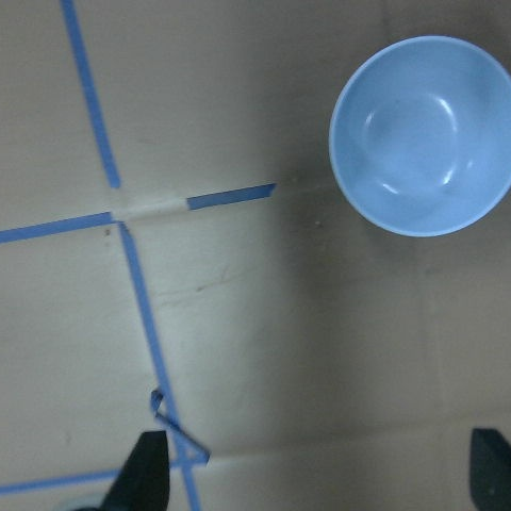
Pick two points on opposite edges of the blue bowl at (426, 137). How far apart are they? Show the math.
Actual size ≈ 13.5 cm
Edge pixels: (427, 36), (427, 235)
Size in pixels = 235 − 36 = 199 px
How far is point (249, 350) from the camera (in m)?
0.44
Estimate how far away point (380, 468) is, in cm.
46.3
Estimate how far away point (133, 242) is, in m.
0.41
